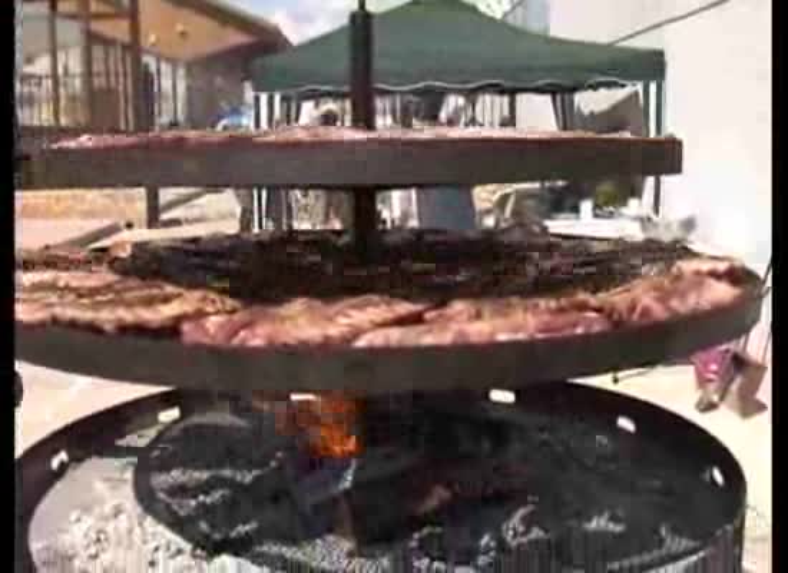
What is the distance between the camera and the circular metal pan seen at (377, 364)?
Around 89 inches.
